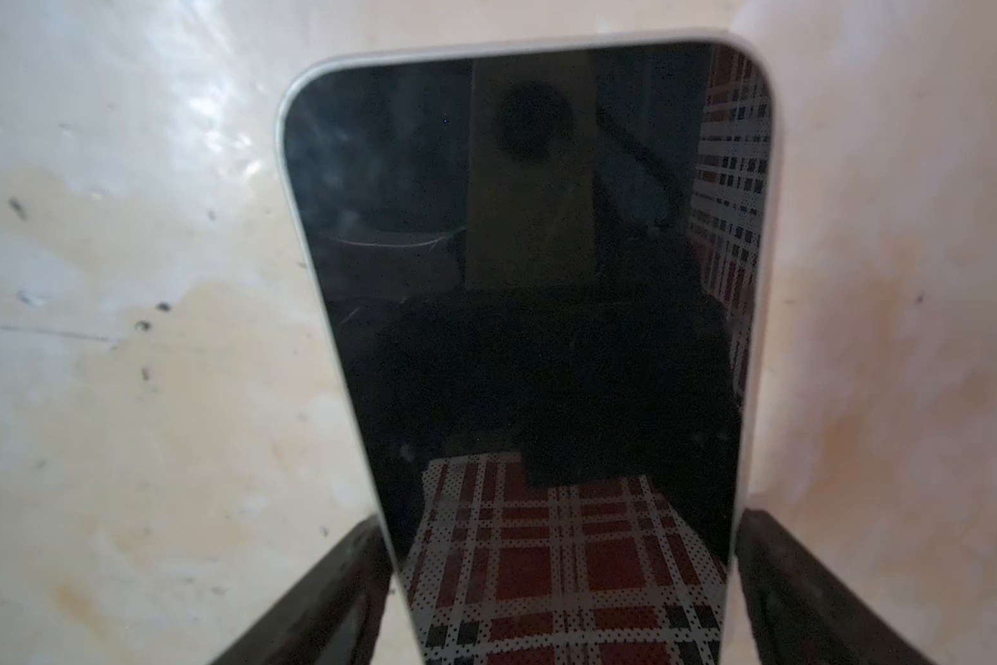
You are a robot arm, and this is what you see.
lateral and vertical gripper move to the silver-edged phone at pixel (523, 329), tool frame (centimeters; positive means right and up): (-0.7, 4.8)
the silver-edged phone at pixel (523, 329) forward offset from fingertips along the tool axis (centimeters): 0.9
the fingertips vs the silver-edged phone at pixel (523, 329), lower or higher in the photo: lower
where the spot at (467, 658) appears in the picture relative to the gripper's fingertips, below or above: below
